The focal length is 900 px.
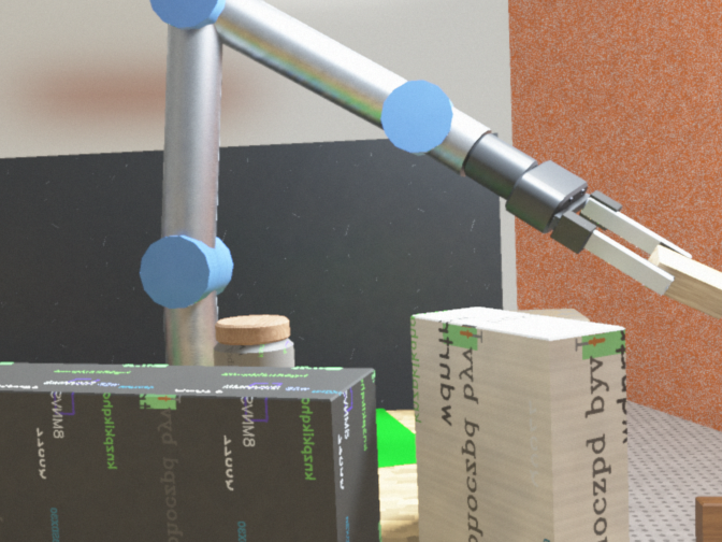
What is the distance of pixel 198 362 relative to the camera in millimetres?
891

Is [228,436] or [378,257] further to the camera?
[378,257]

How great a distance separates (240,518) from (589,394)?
0.144 metres

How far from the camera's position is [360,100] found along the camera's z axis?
897mm

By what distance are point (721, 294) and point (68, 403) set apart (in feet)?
2.061

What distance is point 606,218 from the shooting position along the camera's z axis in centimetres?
89.1

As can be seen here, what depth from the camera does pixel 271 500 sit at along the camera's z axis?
350 mm

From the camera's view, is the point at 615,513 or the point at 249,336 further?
the point at 249,336

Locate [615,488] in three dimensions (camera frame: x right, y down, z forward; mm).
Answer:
(100, 86, 358)

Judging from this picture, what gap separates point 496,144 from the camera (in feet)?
2.903

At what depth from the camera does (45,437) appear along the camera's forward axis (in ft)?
1.237

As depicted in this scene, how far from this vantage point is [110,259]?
4.233 feet

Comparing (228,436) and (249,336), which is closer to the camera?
(228,436)

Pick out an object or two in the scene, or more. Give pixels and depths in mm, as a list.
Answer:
- block [695, 283]: 816 mm

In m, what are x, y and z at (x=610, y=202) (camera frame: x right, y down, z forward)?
(0.245, -0.067, 0.892)

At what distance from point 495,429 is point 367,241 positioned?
905mm

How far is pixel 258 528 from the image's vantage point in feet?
1.157

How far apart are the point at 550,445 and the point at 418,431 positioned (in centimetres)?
9.0
